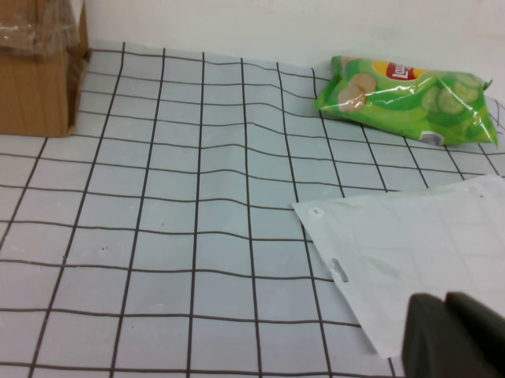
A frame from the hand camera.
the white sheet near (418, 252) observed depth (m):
0.468
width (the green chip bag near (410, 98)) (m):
0.086
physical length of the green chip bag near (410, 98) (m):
0.209
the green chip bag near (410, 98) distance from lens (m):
0.617
